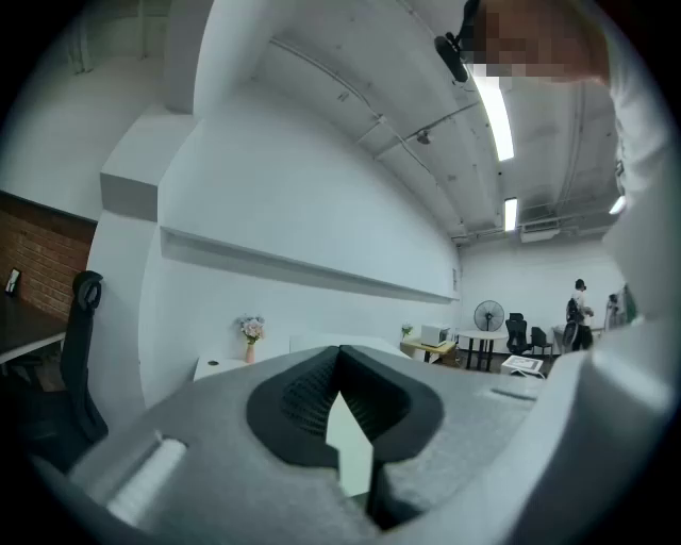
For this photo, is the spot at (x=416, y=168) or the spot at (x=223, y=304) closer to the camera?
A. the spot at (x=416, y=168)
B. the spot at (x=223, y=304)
B
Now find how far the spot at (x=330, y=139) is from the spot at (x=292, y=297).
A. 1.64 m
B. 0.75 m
A
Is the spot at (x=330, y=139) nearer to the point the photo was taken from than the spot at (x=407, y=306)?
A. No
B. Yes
B
